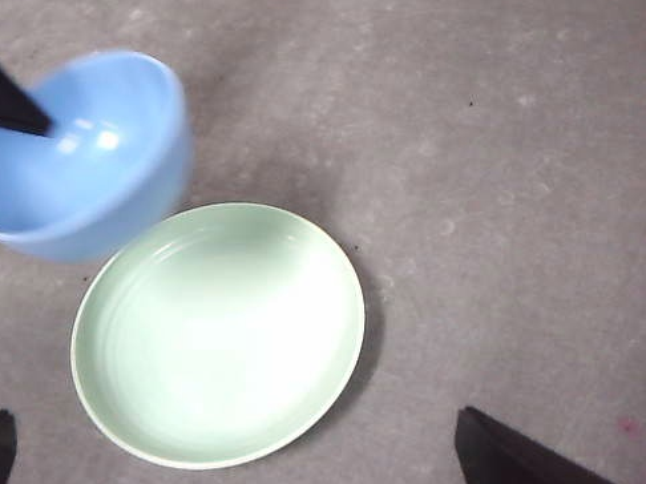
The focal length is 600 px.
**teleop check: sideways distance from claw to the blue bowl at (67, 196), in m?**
Maybe 0.105 meters left.

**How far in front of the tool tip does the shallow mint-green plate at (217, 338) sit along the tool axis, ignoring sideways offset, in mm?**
268 millimeters from the fingertips.

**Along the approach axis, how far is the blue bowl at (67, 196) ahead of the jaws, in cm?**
26.5 centimeters ahead.

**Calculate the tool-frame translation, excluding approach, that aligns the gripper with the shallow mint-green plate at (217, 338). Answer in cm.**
It's 1.3 centimeters left and 11.3 centimeters down in the gripper's frame.

